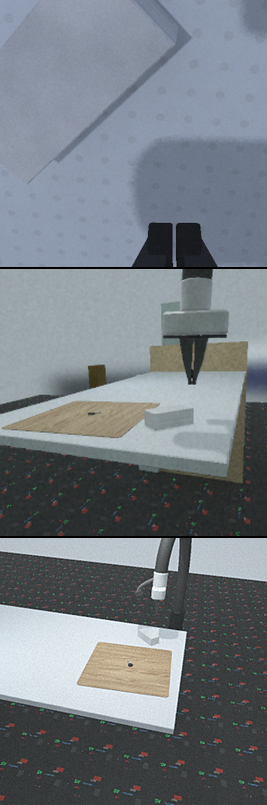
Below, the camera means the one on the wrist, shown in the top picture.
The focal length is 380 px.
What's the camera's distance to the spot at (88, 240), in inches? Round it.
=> 11
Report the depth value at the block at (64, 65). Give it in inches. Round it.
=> 7
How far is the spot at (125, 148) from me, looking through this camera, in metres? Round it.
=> 0.23
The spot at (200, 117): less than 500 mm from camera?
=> Yep.
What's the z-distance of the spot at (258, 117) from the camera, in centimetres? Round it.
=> 21
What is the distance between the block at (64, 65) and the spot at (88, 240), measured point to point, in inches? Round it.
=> 6
